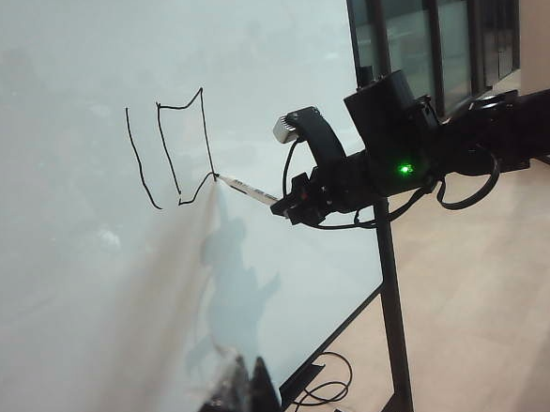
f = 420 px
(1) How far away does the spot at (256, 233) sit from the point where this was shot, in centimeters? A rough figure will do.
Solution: 67
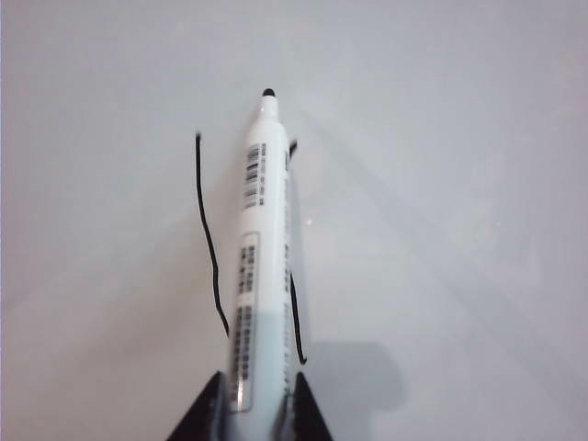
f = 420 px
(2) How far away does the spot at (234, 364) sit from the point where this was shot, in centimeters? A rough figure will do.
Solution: 10
